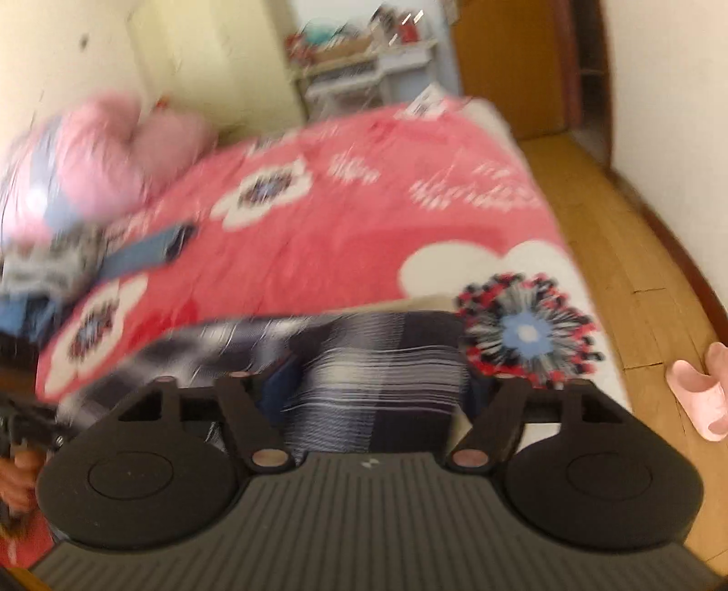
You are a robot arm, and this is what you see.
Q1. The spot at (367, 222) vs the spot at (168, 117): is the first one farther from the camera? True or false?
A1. False.

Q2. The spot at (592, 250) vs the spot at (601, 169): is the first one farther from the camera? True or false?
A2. False.

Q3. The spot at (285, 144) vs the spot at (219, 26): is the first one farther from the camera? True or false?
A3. False.

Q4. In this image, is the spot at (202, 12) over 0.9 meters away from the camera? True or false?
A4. True.

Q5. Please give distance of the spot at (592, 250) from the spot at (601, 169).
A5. I'd say 0.749 meters.

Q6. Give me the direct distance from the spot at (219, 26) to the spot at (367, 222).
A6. Just about 1.976 meters.

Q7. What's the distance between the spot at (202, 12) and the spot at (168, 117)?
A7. That's roughly 0.994 meters.

